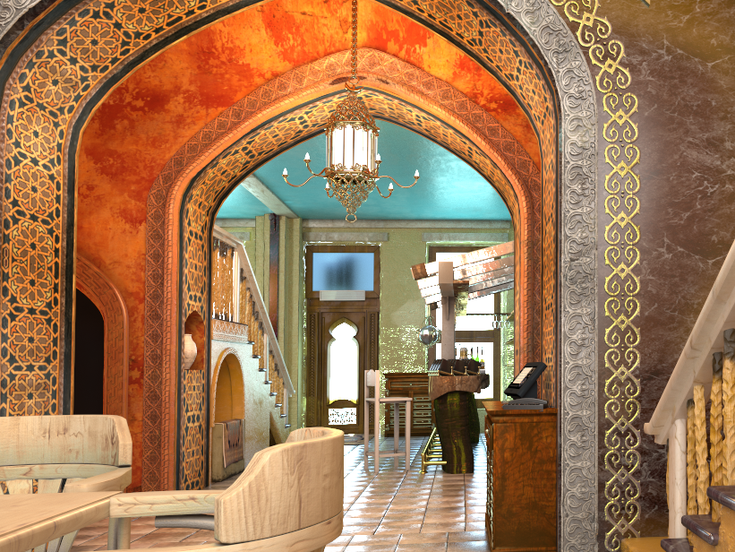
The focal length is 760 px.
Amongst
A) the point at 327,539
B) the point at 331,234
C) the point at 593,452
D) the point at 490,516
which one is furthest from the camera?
the point at 331,234

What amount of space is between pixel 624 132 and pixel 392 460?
7.33m

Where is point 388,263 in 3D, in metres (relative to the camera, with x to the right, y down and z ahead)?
(0.45, -0.24, 16.21)

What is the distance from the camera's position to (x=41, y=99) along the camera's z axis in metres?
6.04

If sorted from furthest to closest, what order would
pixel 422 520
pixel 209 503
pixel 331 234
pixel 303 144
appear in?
pixel 331 234 → pixel 303 144 → pixel 422 520 → pixel 209 503

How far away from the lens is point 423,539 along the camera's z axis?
5.78 metres

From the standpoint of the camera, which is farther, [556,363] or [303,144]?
[303,144]

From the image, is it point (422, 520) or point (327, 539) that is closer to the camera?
point (327, 539)

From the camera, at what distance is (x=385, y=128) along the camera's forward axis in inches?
405

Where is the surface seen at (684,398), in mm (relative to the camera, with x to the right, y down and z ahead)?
(1540, 589, 3485)

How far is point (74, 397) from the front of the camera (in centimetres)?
938

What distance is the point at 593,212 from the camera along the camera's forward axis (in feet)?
16.0

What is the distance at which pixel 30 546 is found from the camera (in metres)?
1.69

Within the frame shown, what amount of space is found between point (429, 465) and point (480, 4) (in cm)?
671

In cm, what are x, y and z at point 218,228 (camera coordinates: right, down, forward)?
(-175, -55, 1003)

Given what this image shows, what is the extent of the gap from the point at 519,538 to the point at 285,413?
9.23m

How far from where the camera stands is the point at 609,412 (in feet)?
15.7

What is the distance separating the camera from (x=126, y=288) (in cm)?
862

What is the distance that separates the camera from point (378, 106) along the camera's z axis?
9203mm

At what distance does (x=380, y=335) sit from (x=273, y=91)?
26.9 ft

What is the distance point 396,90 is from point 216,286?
136 inches

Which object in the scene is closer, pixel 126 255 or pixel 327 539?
pixel 327 539

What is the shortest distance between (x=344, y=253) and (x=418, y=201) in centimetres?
266
